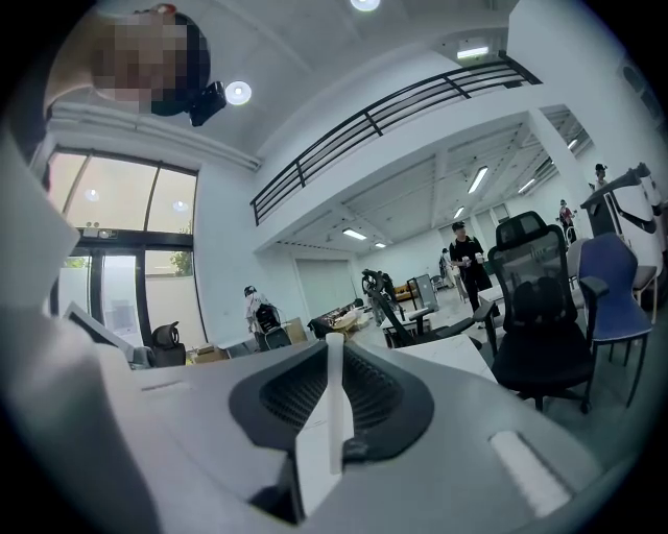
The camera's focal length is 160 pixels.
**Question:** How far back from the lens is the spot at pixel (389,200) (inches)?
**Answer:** 123.2 in

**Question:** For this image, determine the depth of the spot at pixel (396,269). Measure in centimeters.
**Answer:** 531.9 cm

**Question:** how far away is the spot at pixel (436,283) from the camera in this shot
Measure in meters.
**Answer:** 4.689 m

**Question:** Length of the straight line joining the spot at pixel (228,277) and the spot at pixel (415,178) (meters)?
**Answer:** 3.907 m

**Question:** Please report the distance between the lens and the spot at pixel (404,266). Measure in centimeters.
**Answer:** 517.6 cm

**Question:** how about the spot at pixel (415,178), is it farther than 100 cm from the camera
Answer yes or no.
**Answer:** yes

